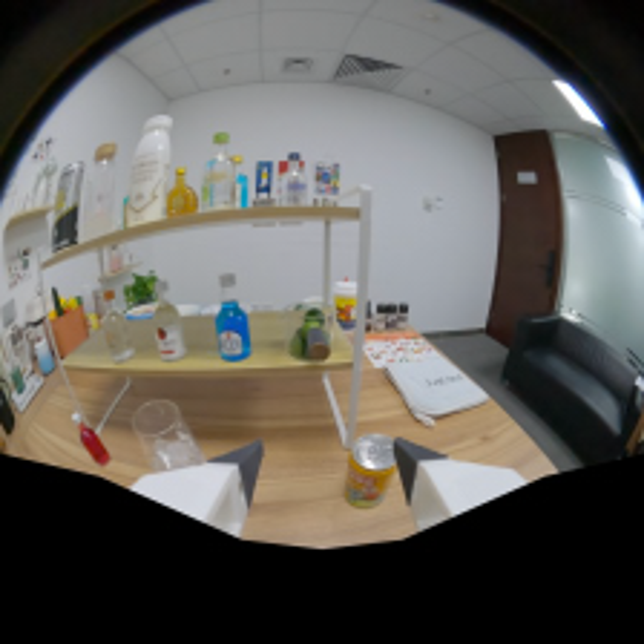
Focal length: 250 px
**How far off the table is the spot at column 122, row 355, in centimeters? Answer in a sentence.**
It's 16.8 centimeters up.

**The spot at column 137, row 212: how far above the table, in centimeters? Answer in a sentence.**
Its height is 34.3 centimeters.

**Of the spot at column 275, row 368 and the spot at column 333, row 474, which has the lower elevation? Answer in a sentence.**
It's the spot at column 333, row 474.

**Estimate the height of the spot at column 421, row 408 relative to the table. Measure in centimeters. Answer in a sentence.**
It's 2.0 centimeters up.

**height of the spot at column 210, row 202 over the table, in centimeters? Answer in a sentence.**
Its height is 33.9 centimeters.

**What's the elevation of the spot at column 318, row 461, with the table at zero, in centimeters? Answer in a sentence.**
Its height is 0.0 centimeters.

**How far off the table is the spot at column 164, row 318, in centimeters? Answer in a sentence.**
It's 21.6 centimeters up.

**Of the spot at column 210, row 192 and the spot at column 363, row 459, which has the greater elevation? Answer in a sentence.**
It's the spot at column 210, row 192.

